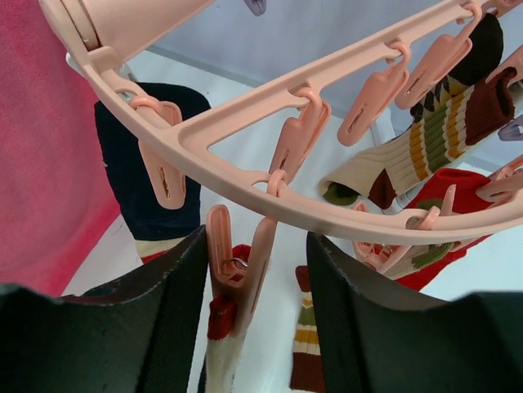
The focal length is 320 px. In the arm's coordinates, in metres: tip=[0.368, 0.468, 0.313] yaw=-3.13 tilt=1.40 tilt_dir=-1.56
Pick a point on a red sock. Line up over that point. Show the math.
Red sock: at (467, 202)
Going straight down, the gripper lands at: (256, 234)
Gap right in the picture ≈ 0.152 m
Gap up in the picture ≈ 0.051 m
Picture right, in the arm's axes = (cos(yaw), sin(yaw)) = (cos(-3.13), sin(-3.13)) = (-1.000, -0.012)
Picture up, in the arm's axes = (-sin(yaw), cos(yaw)) = (0.012, -1.000)
Move = gap right × picture right + gap up × picture up = 0.152 × (-1.000, -0.012) + 0.051 × (0.012, -1.000) = (-0.151, -0.053) m
Target = tip + move = (0.368, 0.468) + (-0.151, -0.053) = (0.217, 0.415) m
Distance to move = √((-0.151)² + (-0.053)²) = 0.160 m
Lined up before the move (within 0.02 m)? 0.160 ≥ 0.02, so no
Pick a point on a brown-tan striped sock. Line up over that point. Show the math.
Brown-tan striped sock: at (307, 368)
Going straight down, the gripper lands at: (256, 234)
Gap right in the picture ≈ 0.071 m
Gap up in the picture ≈ -0.044 m
Picture right, in the arm's axes = (cos(yaw), sin(yaw)) = (cos(-3.13), sin(-3.13)) = (-1.000, -0.012)
Picture up, in the arm's axes = (-sin(yaw), cos(yaw)) = (0.012, -1.000)
Move = gap right × picture right + gap up × picture up = 0.071 × (-1.000, -0.012) + (-0.044) × (0.012, -1.000) = (-0.072, 0.043) m
Target = tip + move = (0.368, 0.468) + (-0.072, 0.043) = (0.296, 0.511) m
Distance to move = √((-0.072)² + 0.043²) = 0.084 m
Lined up before the move (within 0.02 m)? 0.084 ≥ 0.02, so no
